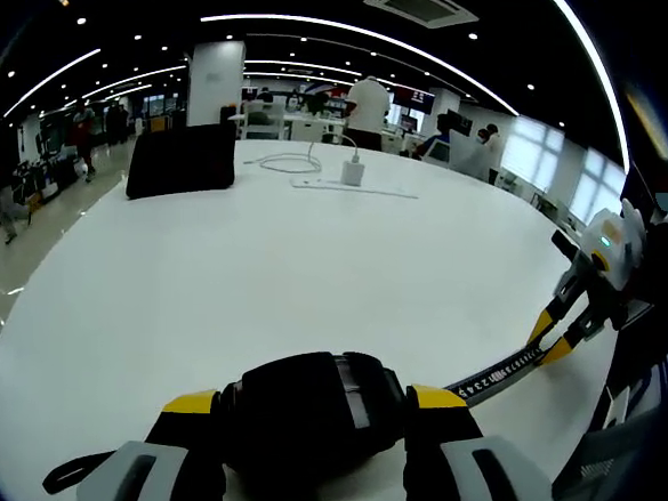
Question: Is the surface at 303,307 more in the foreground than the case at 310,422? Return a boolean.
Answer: False

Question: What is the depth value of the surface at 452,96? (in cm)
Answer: 483.0

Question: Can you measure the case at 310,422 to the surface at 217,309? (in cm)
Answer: 16.0

